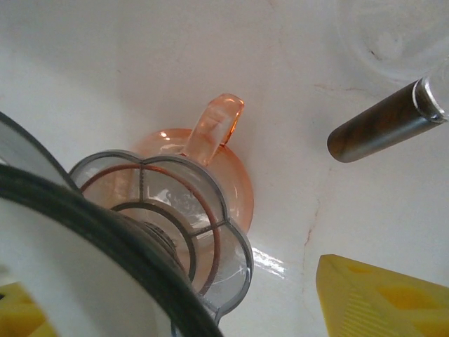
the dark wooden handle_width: 2.1 cm
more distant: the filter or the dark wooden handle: the dark wooden handle
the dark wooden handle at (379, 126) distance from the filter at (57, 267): 13.3 cm
